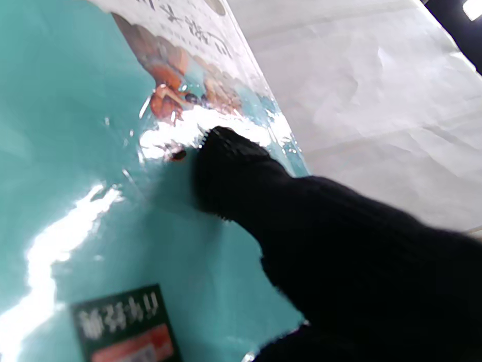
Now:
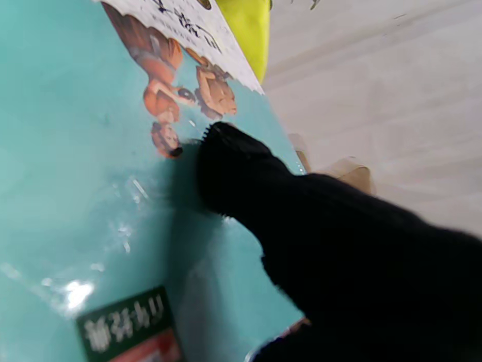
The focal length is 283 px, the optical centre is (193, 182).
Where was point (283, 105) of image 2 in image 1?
hidden
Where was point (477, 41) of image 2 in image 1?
[289, 64]
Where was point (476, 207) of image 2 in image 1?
hidden
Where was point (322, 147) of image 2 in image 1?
hidden
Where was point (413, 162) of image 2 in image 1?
hidden
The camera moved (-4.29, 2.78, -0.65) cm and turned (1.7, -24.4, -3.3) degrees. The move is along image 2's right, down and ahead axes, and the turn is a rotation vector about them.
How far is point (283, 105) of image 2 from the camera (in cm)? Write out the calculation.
Match in image 1: hidden, so can't triangulate
Estimated depth ~ 67.2 cm
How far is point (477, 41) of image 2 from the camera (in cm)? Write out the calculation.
Match in image 1: (289, 64)
Lens distortion: too large to triangulate
Estimated depth ~ 53.4 cm
